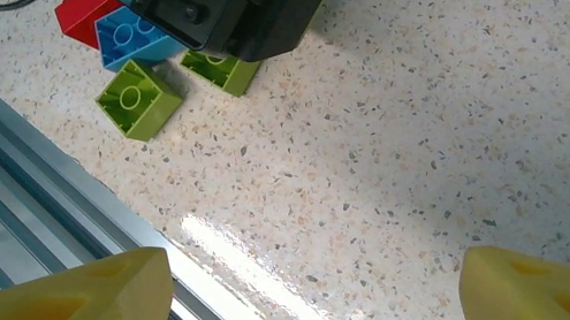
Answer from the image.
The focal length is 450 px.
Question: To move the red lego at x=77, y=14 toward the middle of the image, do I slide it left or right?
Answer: right

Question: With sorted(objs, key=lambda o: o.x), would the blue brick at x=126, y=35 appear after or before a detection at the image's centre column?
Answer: before

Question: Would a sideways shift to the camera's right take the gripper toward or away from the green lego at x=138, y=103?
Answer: away from

